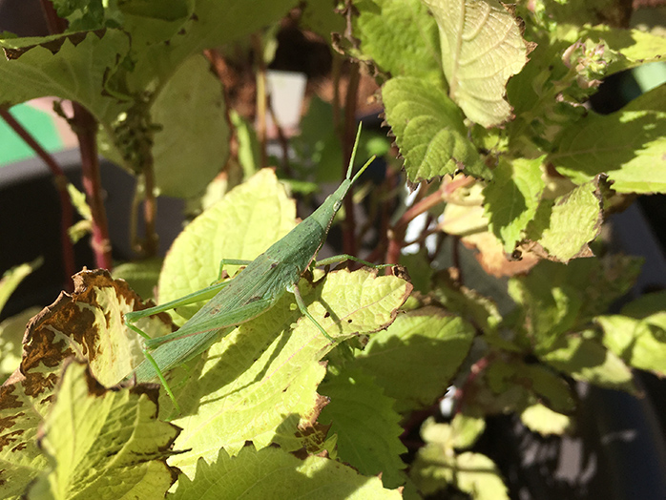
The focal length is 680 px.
Judging from the image, how far is the green leaf at pixel column 276, row 366 from the reddish plant stem at pixel column 347, row 156, in cm? Round it. Answer: ~8 cm
Tell me how long the green grasshopper is, end to end. (Unit: cm) Round it. Answer: ~6 cm
When you look at this picture and think about how far things are from the camera, which would you say is nearer, the green grasshopper or the reddish plant stem at pixel column 347, row 156? Answer: the green grasshopper
Checking: how far is the green leaf at pixel column 276, row 366 from my camera right now, in cm? Round it. Answer: ~10 cm
